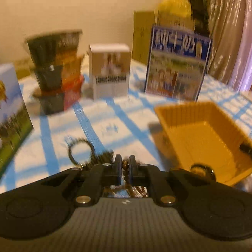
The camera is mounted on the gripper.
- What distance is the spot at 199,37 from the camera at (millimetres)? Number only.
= 388
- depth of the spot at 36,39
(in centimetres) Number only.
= 26.6
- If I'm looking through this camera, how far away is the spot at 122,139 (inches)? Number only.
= 14.4
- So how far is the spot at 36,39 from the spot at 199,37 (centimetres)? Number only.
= 51.0
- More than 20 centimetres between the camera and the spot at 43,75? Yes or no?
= Yes.
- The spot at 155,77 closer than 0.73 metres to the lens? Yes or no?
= Yes.
